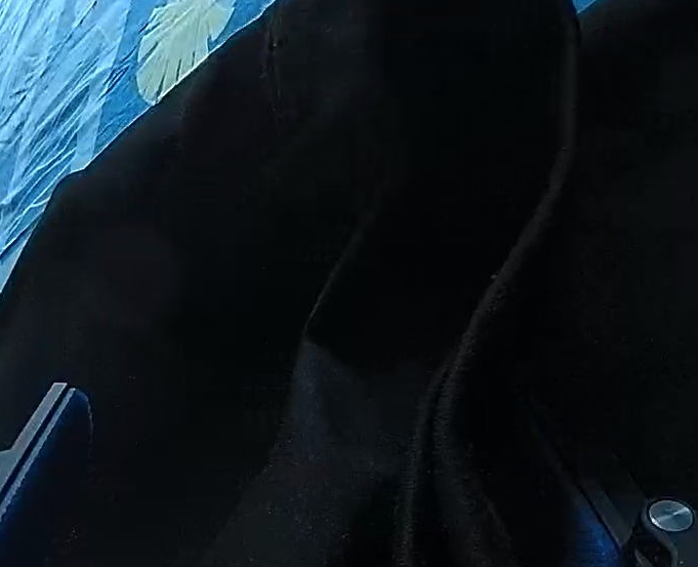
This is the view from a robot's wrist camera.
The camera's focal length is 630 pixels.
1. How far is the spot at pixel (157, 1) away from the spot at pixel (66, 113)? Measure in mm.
The distance is about 134 mm.
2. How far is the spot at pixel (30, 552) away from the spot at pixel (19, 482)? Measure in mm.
The distance is about 11 mm.
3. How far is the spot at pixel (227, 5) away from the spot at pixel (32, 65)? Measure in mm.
The distance is about 491 mm.
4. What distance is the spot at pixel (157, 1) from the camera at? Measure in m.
I'd estimate 0.39 m.
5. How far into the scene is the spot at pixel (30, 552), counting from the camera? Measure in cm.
8 cm, roughly.
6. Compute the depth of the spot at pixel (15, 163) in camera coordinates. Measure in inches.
22 in from the camera.
